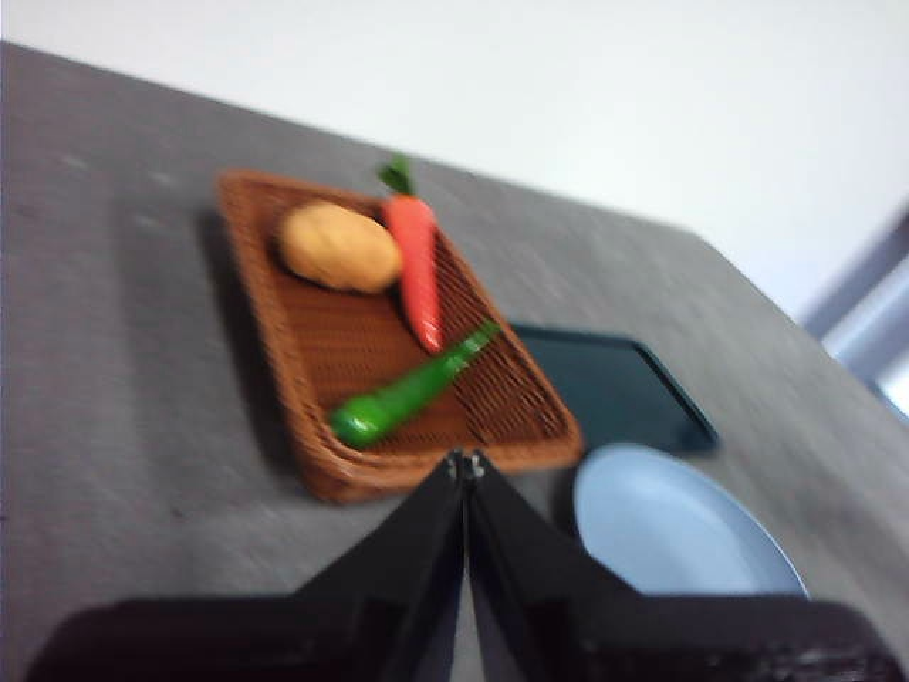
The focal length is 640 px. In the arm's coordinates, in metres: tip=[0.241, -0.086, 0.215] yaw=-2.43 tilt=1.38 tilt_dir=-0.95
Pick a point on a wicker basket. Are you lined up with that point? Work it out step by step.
Wicker basket: pixel (314, 428)
Where the gripper would land if it went straight down: below the image
Gap right in the image ≈ -0.018 m
Gap up in the image ≈ 0.150 m
Image right, in the arm's axes = (cos(yaw), sin(yaw)) = (cos(-2.43), sin(-2.43)) = (-0.757, -0.653)
Image up, in the arm's axes = (-sin(yaw), cos(yaw)) = (0.653, -0.757)
Move = gap right × image right + gap up × image up = -0.018 × (-0.757, -0.653) + 0.150 × (0.653, -0.757) = (0.112, -0.102) m
New position = tip + move = (0.241, -0.086) + (0.112, -0.102) = (0.353, -0.188) m
Distance to move = √(0.112² + (-0.102)²) = 0.151 m
Lined up (within 0.02 m)? 0.151 ≥ 0.02, so no
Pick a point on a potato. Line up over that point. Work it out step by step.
Potato: pixel (338, 246)
Where the gripper would land if it went straight down: below the image
Gap right in the image ≈ -0.039 m
Gap up in the image ≈ 0.339 m
Image right, in the arm's axes = (cos(yaw), sin(yaw)) = (cos(-2.43), sin(-2.43)) = (-0.757, -0.653)
Image up, in the arm's axes = (-sin(yaw), cos(yaw)) = (0.653, -0.757)
Move = gap right × image right + gap up × image up = -0.039 × (-0.757, -0.653) + 0.339 × (0.653, -0.757) = (0.251, -0.231) m
New position = tip + move = (0.241, -0.086) + (0.251, -0.231) = (0.492, -0.317) m
Distance to move = √(0.251² + (-0.231)²) = 0.341 m
Lined up already (within 0.02 m)? 0.341 ≥ 0.02, so no
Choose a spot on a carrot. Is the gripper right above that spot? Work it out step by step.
Carrot: pixel (415, 256)
Where the gripper would land if it went straight down: below the image
Gap right in the image ≈ 0.019 m
Gap up in the image ≈ 0.372 m
Image right, in the arm's axes = (cos(yaw), sin(yaw)) = (cos(-2.43), sin(-2.43)) = (-0.757, -0.653)
Image up, in the arm's axes = (-sin(yaw), cos(yaw)) = (0.653, -0.757)
Move = gap right × image right + gap up × image up = 0.019 × (-0.757, -0.653) + 0.372 × (0.653, -0.757) = (0.229, -0.294) m
New position = tip + move = (0.241, -0.086) + (0.229, -0.294) = (0.470, -0.380) m
Distance to move = √(0.229² + (-0.294)²) = 0.373 m
Lined up (within 0.02 m)? 0.373 ≥ 0.02, so no
